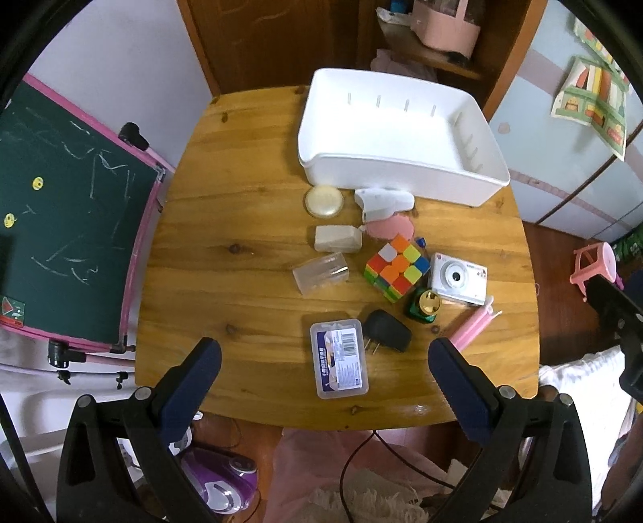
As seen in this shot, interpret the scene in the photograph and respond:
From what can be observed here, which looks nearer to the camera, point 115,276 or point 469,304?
point 469,304

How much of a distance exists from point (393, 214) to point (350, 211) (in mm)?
62

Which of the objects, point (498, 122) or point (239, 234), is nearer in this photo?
point (239, 234)

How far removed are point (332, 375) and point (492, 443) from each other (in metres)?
0.23

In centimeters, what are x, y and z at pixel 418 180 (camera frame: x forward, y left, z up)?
(30.7, -13.3, 12.3)

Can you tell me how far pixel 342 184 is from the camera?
1.127 ft

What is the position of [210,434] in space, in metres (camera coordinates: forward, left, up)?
(0.812, 0.481, -0.711)

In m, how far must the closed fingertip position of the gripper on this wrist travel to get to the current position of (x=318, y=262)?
0.16

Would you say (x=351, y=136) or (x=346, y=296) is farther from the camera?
(x=351, y=136)

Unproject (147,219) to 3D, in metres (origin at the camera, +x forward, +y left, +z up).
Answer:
(0.523, 0.459, 0.132)

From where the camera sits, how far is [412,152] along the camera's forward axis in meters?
0.39

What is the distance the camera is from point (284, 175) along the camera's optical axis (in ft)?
1.23

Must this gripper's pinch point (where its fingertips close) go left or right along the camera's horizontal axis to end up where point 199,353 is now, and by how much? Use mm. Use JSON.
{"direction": "left", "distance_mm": 50}

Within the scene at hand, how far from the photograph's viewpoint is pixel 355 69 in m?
0.97

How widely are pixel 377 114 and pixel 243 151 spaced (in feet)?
0.89

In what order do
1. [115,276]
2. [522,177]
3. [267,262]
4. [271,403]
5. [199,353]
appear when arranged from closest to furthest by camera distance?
[199,353], [271,403], [267,262], [115,276], [522,177]

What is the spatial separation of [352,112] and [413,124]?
125 mm

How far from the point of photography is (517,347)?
282 mm

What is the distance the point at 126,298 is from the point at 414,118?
768 millimetres

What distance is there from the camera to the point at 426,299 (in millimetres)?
269

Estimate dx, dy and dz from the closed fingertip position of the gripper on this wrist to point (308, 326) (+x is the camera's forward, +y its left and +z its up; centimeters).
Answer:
(17.6, 1.6, -3.7)

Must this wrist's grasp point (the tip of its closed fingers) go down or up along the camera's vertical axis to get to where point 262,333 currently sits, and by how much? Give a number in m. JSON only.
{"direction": "down", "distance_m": 0.048}

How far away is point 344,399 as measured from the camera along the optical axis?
10.92 inches

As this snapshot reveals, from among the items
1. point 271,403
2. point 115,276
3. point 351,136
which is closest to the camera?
point 271,403

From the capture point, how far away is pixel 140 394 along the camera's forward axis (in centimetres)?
6.2

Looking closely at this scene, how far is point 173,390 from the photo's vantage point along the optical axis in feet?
0.22

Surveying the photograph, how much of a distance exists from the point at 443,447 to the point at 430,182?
1.08 metres
